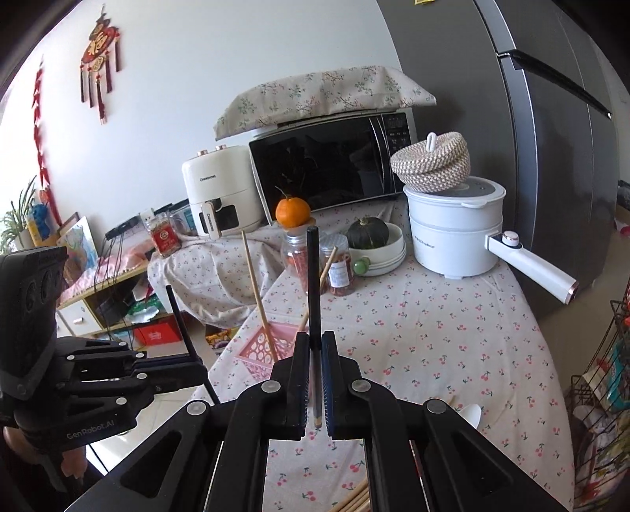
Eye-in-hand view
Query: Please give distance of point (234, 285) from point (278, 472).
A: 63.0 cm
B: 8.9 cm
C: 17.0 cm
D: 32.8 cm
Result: A
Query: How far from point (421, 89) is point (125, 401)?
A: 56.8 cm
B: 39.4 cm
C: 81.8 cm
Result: C
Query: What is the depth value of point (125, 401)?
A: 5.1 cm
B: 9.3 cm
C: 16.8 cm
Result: B
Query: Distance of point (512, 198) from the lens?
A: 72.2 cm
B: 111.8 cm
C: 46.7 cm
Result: C
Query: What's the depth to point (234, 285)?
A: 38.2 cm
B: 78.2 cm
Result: B
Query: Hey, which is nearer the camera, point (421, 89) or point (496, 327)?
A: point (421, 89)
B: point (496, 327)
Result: B
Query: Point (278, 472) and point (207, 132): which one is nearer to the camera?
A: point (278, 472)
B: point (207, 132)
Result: A
